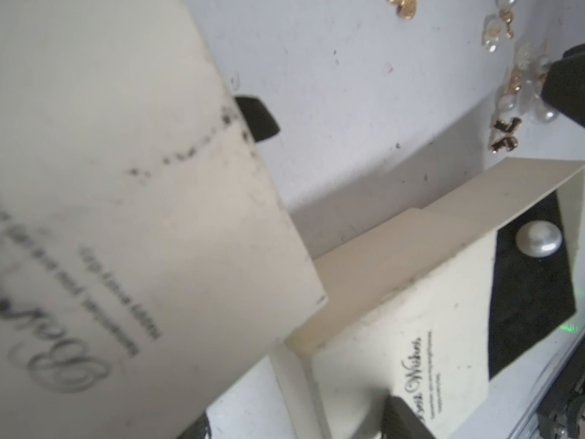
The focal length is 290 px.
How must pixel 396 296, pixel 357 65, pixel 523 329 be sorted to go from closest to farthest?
pixel 396 296
pixel 357 65
pixel 523 329

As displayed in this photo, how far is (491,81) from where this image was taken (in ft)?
0.49

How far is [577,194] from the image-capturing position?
0.13m

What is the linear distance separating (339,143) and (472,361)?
90 mm

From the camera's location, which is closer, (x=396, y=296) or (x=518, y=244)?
(x=396, y=296)

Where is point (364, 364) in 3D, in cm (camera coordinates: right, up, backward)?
(1.9, -3.7, -7.9)

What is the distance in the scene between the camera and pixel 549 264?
13.3 centimetres

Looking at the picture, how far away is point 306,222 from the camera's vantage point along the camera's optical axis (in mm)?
106

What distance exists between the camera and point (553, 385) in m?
0.30

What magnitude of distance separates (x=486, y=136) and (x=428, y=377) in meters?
0.12

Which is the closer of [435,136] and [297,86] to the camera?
[297,86]

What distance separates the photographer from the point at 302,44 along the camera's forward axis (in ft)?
0.30

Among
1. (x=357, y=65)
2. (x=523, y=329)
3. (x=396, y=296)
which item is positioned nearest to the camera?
(x=396, y=296)

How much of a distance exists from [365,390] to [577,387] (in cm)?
34.3

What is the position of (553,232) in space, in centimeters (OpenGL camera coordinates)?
(10.0, -0.5, -12.2)

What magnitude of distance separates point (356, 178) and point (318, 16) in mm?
52

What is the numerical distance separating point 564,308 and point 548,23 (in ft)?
0.44

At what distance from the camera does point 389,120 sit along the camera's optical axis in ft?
0.39

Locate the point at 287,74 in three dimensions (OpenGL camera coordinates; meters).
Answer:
(-0.002, 0.041, -0.091)

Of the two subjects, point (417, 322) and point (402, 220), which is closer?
point (417, 322)

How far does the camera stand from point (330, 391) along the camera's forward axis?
0.07m

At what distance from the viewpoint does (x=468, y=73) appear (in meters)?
0.14
